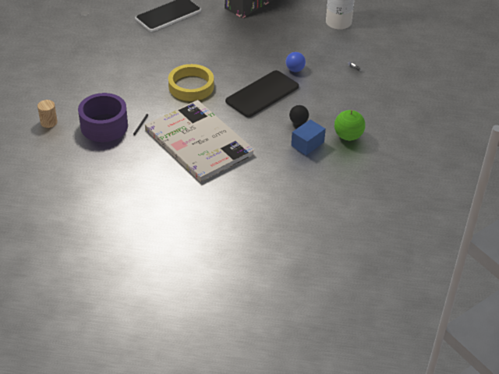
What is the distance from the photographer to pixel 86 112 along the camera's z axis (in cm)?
184.0

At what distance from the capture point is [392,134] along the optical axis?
6.069ft

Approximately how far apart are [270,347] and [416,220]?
0.395 m

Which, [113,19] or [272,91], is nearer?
[272,91]

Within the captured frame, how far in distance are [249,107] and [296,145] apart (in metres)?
0.147

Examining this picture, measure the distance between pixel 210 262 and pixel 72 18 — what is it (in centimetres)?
80.9

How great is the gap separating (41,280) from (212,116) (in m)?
0.505

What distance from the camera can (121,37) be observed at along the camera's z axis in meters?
2.069

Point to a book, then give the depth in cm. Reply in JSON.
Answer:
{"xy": [199, 140], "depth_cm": 180.4}

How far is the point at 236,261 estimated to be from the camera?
1.600 metres

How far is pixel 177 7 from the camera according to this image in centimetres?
214.4

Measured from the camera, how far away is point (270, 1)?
2181mm

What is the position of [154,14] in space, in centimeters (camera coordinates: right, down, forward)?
(-21.8, -39.8, 212.1)

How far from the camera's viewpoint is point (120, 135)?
182.5 centimetres

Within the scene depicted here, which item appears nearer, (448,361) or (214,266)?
(448,361)

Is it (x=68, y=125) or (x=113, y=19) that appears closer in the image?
(x=68, y=125)

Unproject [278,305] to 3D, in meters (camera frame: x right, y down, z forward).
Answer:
(0.049, 0.197, 1.533)

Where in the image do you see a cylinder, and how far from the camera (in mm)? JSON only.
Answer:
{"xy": [47, 113], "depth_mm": 1815}

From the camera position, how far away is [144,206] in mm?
1690
